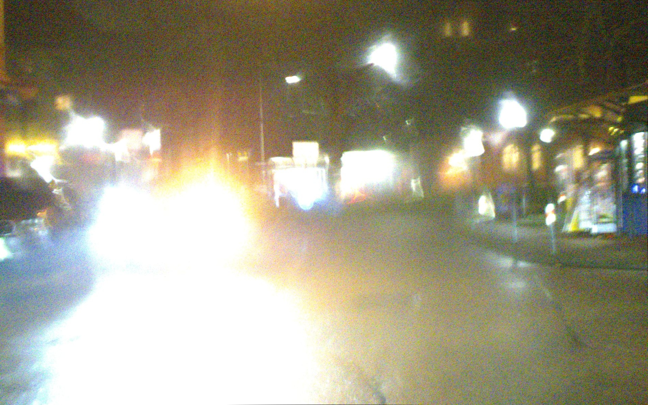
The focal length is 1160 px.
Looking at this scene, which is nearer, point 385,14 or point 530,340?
point 530,340

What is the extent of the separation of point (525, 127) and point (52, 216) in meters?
20.6

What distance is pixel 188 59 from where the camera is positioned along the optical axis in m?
48.5

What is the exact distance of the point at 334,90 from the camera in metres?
46.6

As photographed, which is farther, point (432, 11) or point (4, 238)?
point (432, 11)

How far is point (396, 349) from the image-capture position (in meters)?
9.96

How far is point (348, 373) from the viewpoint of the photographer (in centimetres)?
868

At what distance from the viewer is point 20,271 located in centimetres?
1969

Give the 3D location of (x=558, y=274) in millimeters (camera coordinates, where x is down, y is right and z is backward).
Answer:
(1110, 3486, -17056)

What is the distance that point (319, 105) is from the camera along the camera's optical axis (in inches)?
1836

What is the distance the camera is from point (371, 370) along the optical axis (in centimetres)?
897

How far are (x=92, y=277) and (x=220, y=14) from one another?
103ft

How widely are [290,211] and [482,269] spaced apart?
2923 cm

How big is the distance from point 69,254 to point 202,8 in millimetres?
28758

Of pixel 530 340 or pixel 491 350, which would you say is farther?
pixel 530 340

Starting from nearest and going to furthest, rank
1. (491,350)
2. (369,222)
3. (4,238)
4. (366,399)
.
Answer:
(366,399)
(491,350)
(4,238)
(369,222)

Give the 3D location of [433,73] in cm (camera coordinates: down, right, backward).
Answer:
(-507, 457, -4738)

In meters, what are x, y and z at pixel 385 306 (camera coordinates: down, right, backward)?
(1.22, 0.72, -13.22)

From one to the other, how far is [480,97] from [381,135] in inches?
380

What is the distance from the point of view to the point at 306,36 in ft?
161

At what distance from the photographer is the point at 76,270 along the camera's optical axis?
20356 millimetres

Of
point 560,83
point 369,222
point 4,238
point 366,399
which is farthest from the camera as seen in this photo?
point 369,222

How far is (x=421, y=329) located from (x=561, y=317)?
1801 millimetres
